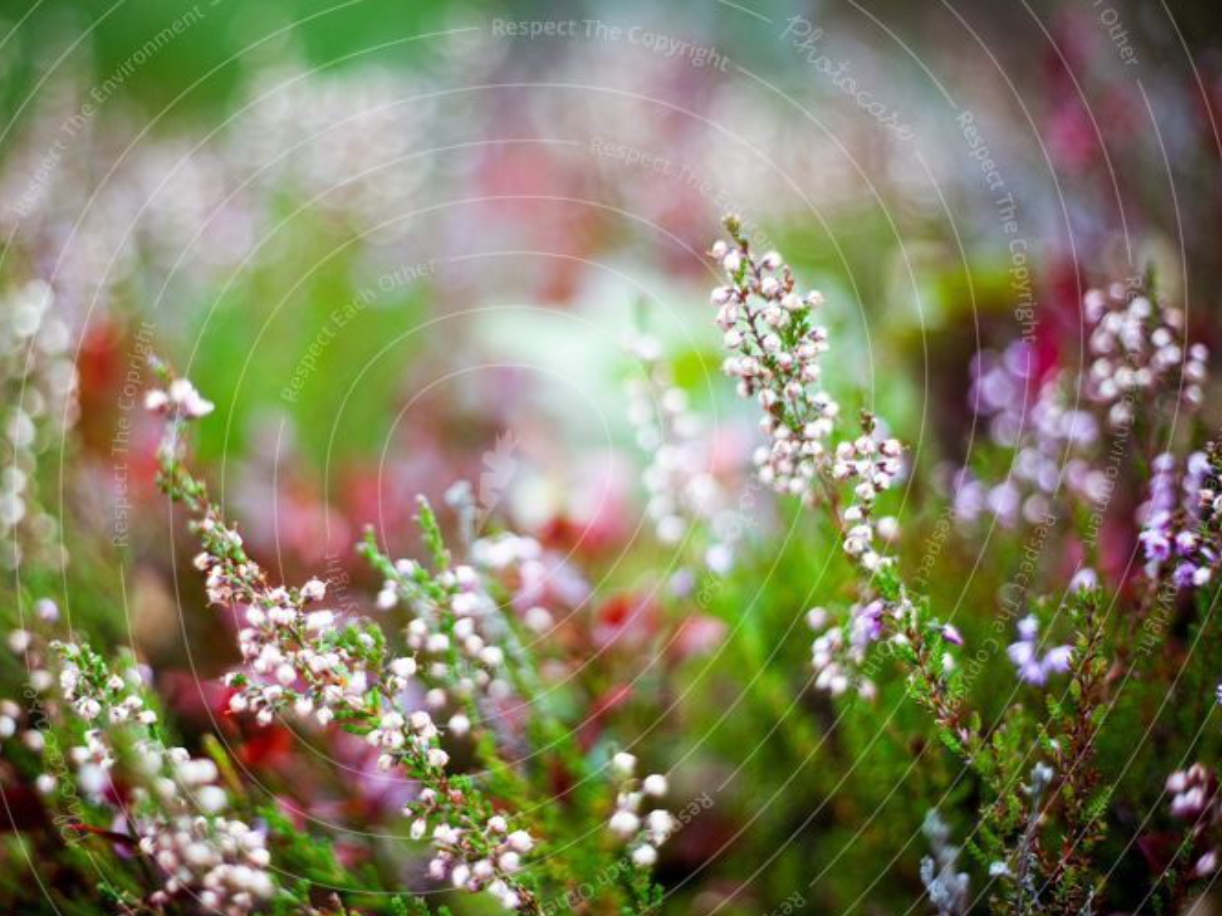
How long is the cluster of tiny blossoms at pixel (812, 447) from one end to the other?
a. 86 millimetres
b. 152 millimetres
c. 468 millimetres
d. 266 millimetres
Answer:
a
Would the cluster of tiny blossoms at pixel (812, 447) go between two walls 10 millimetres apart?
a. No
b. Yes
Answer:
a
